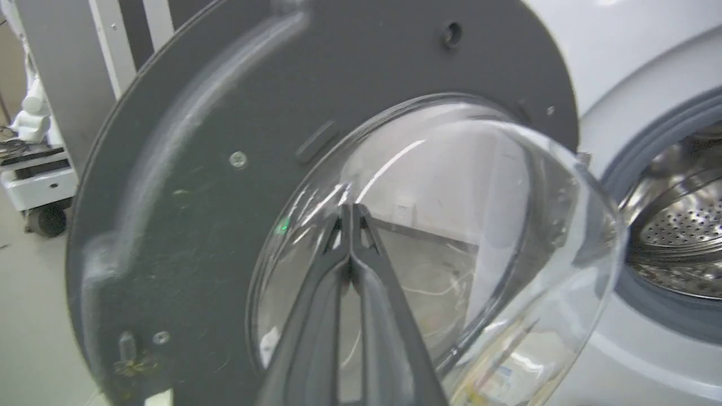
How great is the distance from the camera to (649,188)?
320 mm

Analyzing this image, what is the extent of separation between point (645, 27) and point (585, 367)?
1.595ft

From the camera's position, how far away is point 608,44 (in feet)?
0.940

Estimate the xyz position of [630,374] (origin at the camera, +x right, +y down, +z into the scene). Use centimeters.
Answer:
(41.8, 26.8, 38.4)

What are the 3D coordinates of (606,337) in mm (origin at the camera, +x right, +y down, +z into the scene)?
(381, 212, 394)

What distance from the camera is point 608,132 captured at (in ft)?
1.066

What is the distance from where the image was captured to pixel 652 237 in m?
0.338

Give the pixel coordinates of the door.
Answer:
[169, 169]

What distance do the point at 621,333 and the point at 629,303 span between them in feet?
0.168

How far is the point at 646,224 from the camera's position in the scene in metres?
0.336

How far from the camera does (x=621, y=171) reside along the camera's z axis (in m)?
0.330

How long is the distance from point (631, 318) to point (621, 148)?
254 mm

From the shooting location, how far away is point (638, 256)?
1.161ft

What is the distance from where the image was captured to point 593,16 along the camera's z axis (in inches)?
11.32

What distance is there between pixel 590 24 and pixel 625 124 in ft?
0.413
